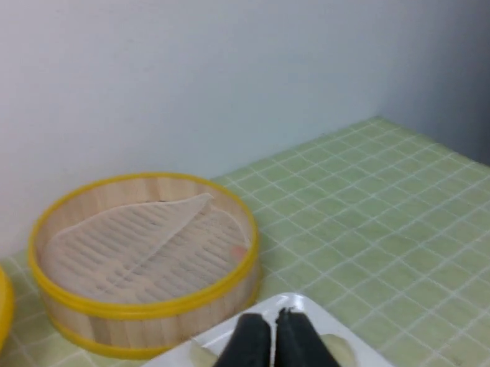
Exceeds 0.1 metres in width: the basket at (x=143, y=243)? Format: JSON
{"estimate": true}

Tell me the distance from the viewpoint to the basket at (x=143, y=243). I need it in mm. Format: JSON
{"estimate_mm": 688}

